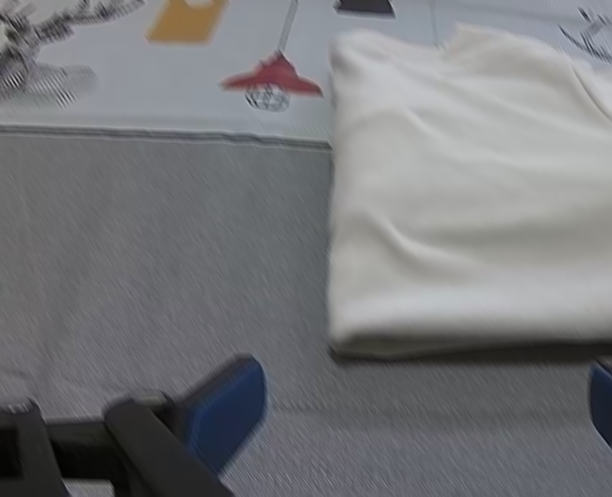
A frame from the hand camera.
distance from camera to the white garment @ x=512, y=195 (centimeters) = 33.4
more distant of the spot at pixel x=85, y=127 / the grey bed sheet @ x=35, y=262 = spot at pixel x=85, y=127
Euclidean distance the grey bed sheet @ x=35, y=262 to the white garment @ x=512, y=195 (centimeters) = 29.6
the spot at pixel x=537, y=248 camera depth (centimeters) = 32.1
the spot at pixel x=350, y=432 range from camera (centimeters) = 29.4
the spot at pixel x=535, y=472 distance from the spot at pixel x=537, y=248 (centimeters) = 12.3
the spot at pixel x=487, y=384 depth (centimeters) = 30.7
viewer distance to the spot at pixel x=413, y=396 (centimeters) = 30.5
